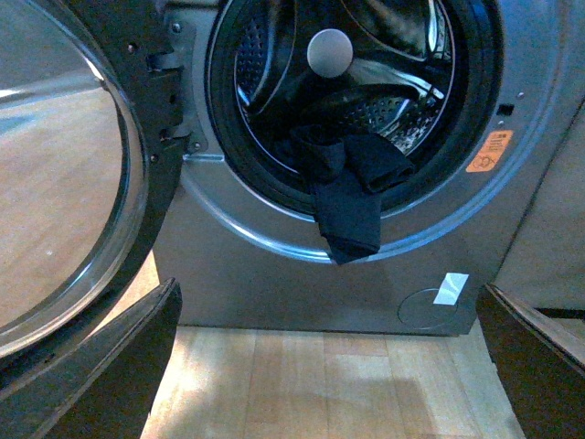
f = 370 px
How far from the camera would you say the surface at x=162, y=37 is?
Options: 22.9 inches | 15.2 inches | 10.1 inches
15.2 inches

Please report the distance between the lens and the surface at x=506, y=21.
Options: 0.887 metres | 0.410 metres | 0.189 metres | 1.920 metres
0.410 metres

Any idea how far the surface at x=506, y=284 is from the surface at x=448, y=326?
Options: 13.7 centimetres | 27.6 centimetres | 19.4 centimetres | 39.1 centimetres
13.7 centimetres

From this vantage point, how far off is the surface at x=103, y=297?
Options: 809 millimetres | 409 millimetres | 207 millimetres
409 millimetres

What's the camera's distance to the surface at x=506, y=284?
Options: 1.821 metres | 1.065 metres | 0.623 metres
0.623 metres

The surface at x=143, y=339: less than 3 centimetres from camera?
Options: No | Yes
No

